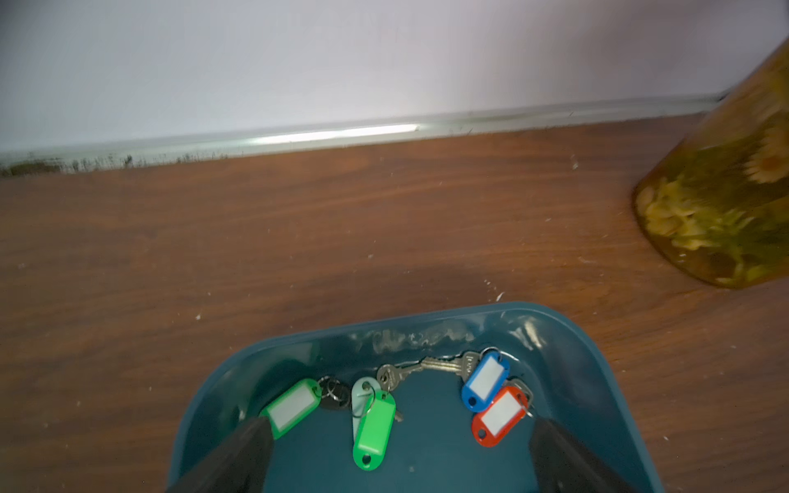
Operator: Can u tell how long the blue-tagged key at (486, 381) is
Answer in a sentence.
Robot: That's around 0.046 metres.
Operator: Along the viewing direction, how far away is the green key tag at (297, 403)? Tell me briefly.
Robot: 0.195 metres or so.
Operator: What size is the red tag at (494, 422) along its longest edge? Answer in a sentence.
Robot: I'd put the red tag at (494, 422) at 0.047 metres.
